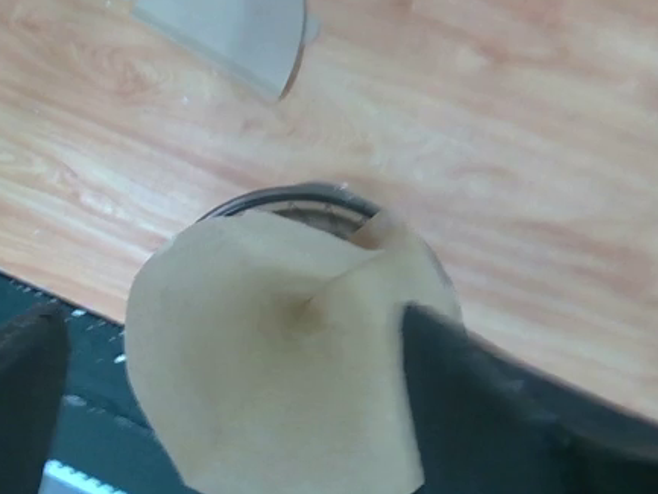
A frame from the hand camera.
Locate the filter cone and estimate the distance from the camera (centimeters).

(278, 364), 22 cm

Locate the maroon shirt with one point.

This image doesn't seem to have a maroon shirt in it.

